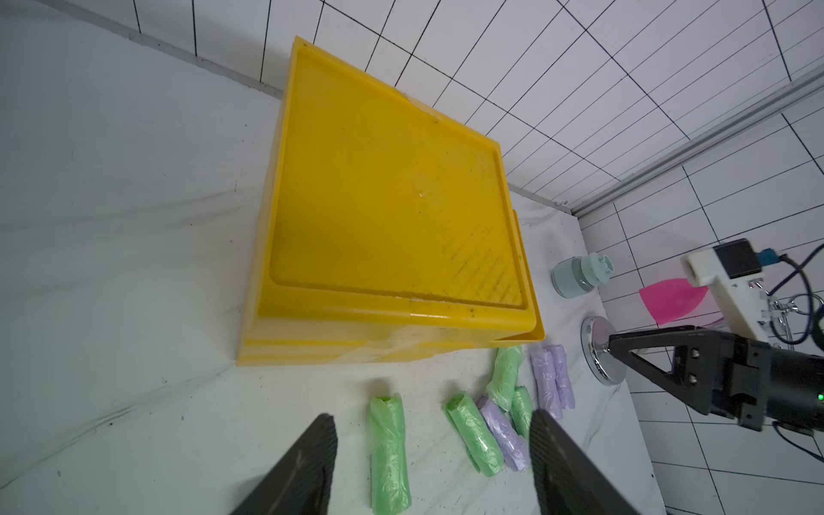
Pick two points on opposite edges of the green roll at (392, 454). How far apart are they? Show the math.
True size ≈ 3.8 cm
Edges: (371, 455), (405, 454)
Size in pixels = √((405 − 371)² + (455 − 454)²) = 34 px
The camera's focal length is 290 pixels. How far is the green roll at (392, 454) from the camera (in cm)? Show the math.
Distance = focal length × true size / size in pixels = 290 × 3.8 / 34 = 32.4 cm
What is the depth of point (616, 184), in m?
0.82
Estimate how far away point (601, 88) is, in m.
0.53
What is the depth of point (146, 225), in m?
0.30
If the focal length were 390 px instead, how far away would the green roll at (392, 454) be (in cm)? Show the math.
Distance = focal length × true size / size in pixels = 390 × 3.8 / 34 = 43.6 cm
